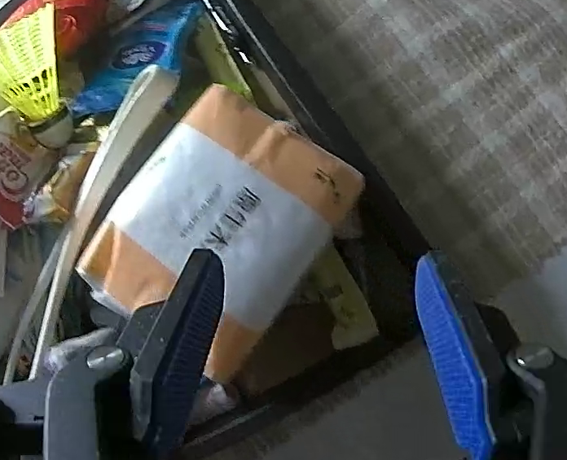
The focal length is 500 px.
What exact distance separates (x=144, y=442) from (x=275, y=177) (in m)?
0.148

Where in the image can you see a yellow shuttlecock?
[24,69]

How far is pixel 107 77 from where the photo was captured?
0.277 m

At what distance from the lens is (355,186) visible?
0.215 meters

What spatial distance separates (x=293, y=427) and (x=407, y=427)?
0.210ft

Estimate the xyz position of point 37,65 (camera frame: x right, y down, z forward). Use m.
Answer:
(-0.132, -0.081, 0.233)

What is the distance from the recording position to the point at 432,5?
29.0 cm

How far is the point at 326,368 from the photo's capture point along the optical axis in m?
0.250

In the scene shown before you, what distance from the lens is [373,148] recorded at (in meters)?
0.288

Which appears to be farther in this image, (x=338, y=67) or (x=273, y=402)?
(x=338, y=67)

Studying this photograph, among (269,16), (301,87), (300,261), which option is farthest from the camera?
(269,16)

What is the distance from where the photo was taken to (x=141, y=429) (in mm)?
73

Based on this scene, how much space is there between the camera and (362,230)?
0.271m

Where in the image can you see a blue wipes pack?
(147,53)

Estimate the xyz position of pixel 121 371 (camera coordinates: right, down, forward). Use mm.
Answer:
(-27, 25, 81)

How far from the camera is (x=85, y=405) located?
72mm

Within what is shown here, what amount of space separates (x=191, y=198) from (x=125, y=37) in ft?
0.519

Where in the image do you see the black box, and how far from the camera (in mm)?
(285, 94), 275 mm

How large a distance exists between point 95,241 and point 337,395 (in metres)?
0.155

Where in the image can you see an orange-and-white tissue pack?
[228,216]

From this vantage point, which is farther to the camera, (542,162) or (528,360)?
(542,162)
